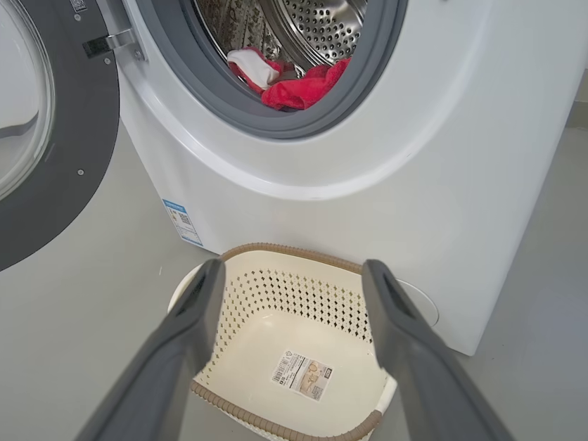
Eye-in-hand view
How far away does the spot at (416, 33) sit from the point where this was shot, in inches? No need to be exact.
11 inches
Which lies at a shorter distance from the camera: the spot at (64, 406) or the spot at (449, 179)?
the spot at (449, 179)
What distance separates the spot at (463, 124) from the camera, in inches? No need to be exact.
11 inches
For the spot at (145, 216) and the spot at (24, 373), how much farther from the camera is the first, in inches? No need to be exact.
12 inches
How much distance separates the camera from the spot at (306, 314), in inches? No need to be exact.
21 inches
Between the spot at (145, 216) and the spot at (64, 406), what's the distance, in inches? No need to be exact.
18 inches
